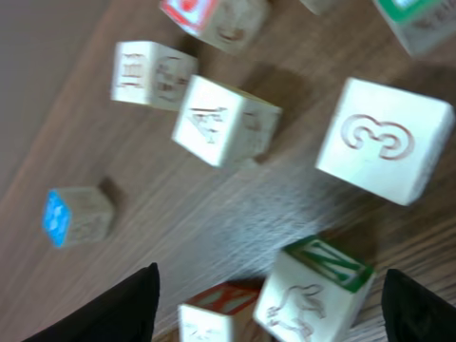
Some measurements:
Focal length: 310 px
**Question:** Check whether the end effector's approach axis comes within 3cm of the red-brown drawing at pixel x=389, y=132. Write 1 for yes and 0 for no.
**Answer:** 0

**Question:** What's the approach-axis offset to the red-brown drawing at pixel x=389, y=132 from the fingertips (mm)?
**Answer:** Close to 16mm.

